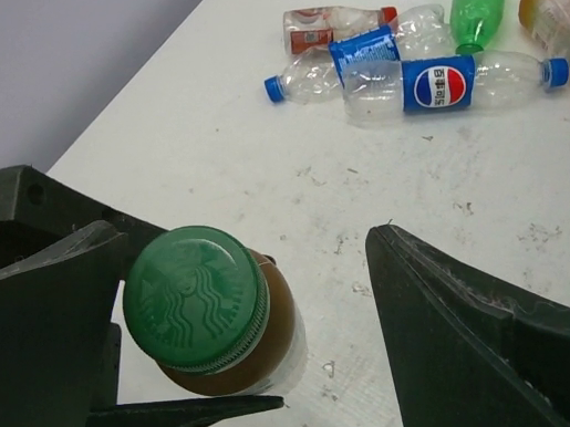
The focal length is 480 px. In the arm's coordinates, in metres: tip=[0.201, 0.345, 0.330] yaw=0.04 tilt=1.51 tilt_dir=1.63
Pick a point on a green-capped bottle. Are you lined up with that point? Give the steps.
Green-capped bottle: pixel (209, 306)
Spot straight below the gripper: (359, 417)
Offset right in the image ≈ -0.005 m
Offset up in the image ≈ -0.028 m, ignoring height (the point only appears above the landing spot because of the viewpoint)
Image right, in the arm's axes = (cos(yaw), sin(yaw)) = (cos(0.04), sin(0.04)) = (0.999, 0.040)
Image up, in the arm's axes = (-sin(yaw), cos(yaw)) = (-0.040, 0.999)
Move = offset right × image right + offset up × image up = -0.005 × (0.999, 0.040) + (-0.028) × (-0.040, 0.999) = (-0.004, -0.028) m
New position = tip + move = (0.201, 0.345) + (-0.004, -0.028) = (0.197, 0.317) m
Distance to move = √((-0.004)² + (-0.028)²) = 0.028 m
Lined up (within 0.02 m)? 0.028 ≥ 0.02, so no
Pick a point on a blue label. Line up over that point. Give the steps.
Blue label: pixel (437, 79)
Spot straight below the gripper: (359, 417)
Offset right in the image ≈ 0.131 m
Offset up in the image ≈ 0.314 m
Image right, in the arm's axes = (cos(yaw), sin(yaw)) = (cos(0.04), sin(0.04)) = (0.999, 0.040)
Image up, in the arm's axes = (-sin(yaw), cos(yaw)) = (-0.040, 0.999)
Move = offset right × image right + offset up × image up = 0.131 × (0.999, 0.040) + 0.314 × (-0.040, 0.999) = (0.118, 0.319) m
New position = tip + move = (0.201, 0.345) + (0.118, 0.319) = (0.319, 0.664) m
Distance to move = √(0.118² + 0.319²) = 0.340 m
Lined up before the move (within 0.02 m)? 0.340 ≥ 0.02, so no
